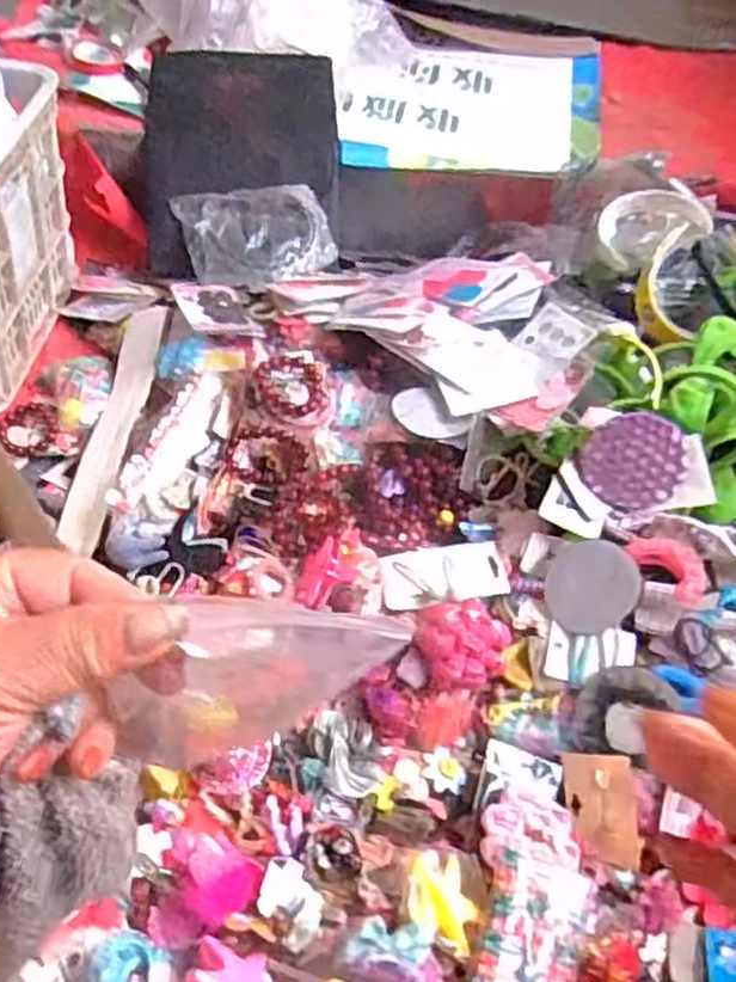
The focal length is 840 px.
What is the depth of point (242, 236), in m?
1.126
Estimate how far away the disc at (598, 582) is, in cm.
82.8
